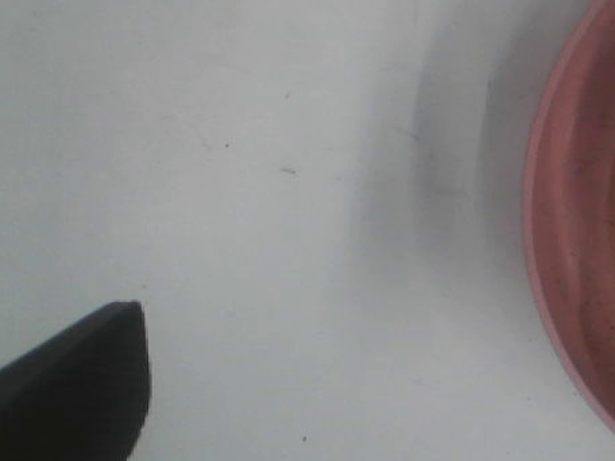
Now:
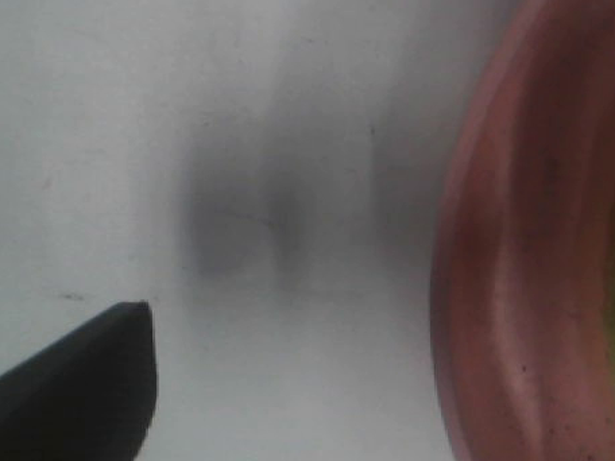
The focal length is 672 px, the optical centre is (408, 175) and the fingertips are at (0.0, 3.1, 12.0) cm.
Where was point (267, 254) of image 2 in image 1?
[412, 157]
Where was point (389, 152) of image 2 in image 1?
[498, 101]
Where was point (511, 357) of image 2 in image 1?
[565, 245]
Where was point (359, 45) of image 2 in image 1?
[487, 29]
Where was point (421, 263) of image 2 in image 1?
[513, 177]
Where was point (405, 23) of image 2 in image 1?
[517, 18]
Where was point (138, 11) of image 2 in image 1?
out of view
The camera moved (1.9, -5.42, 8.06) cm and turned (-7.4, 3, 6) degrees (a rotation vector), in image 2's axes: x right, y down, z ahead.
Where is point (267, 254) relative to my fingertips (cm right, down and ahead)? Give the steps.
Same point in image 1: (412, 157)
Lens distortion: small
With the camera's turn undone = (412, 157) rotated by (7.4, -3, -6) degrees = (370, 71)
Shift in y = 71 - 254 = -183 px
Pixels from centre = 71 - 175 = -104 px
Depth = (focal length * move down - pixels from centre * move ahead) / shift = (672 * (-5.42) - (-104) * 8.06) / (-183) = (-3642.24 - (-838.24)) / (-183) = -2804 / (-183) = 15.3 cm
Right of the camera = (x - centre x) * depth / focal length = (267 - 408) * 15.3 / 672 = -3.2 cm
Down from the camera = (y - centre y) * depth / focal length = (254 - 175) * 15.3 / 672 = 1.8 cm
From the fingertips = (right, down, depth) - fingertips = (-3.2, 1.8, 15.3) - (0.0, 3.1, 12.0) = (-3.2, -1.3, 3.3) cm
Would closing now pinch that exact spot? no
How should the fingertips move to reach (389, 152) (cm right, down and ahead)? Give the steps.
Same point in image 1: (498, 101)
Lens distortion: small
With the camera's turn undone = (498, 101) rotated by (7.4, -3, -6) degrees = (451, 5)
Shift in y = 5 - 152 = -147 px
Pixels from centre = 5 - 175 = -170 px
Depth = (focal length * move down - pixels from centre * move ahead) / shift = (672 * (-5.42) - (-170) * 8.06) / (-147) = (-3642.24 - (-1370.2)) / (-147) = -2272.04 / (-147) = 15.5 cm
Right of the camera = (x - centre x) * depth / focal length = (389 - 408) * 15.5 / 672 = -0.4 cm
Down from the camera = (y - centre y) * depth / focal length = (152 - 175) * 15.5 / 672 = -0.5 cm
From the fingertips = (right, down, depth) - fingertips = (-0.4, -0.5, 15.5) - (0.0, 3.1, 12.0) = (-0.4, -3.6, 3.5) cm
Would closing now pinch that exact spot? no
